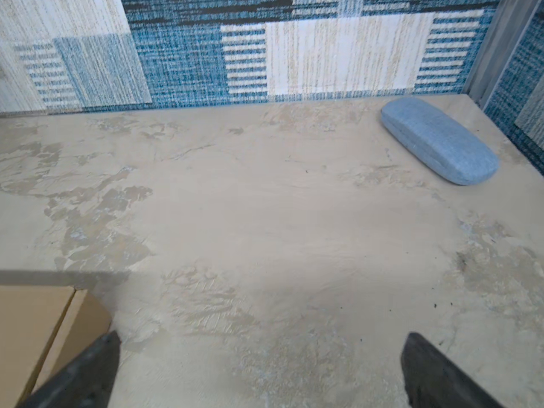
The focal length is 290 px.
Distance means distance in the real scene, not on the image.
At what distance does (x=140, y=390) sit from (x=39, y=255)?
0.184 m

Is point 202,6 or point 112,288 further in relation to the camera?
point 202,6

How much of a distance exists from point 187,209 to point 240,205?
0.202 ft

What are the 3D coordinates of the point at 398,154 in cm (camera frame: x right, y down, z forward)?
(16.5, -6.2, 38.4)

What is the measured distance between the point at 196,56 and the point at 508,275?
483 mm

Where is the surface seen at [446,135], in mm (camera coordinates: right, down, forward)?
(205, -77, 344)

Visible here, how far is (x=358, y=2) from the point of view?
1.368 feet

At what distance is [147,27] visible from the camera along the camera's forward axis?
1.408 feet

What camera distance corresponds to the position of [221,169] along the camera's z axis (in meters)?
0.376

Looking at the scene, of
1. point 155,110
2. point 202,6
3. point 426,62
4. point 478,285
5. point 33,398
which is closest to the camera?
point 33,398

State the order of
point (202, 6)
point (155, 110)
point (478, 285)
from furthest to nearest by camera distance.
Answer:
point (155, 110), point (202, 6), point (478, 285)

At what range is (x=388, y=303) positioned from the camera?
0.259m

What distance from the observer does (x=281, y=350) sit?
0.777 feet

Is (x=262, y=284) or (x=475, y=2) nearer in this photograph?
(x=262, y=284)

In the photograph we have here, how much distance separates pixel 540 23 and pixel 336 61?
26.8 cm

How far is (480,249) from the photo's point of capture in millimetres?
291

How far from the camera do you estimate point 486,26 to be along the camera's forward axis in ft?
1.450

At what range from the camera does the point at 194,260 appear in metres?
0.290

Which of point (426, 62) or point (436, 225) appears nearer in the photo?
point (436, 225)

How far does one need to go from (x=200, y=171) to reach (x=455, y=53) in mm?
444

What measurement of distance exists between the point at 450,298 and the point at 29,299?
0.340 metres

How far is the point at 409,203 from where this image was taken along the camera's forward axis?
13.01 inches

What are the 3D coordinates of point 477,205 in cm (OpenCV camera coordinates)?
(22.4, 0.1, 32.5)
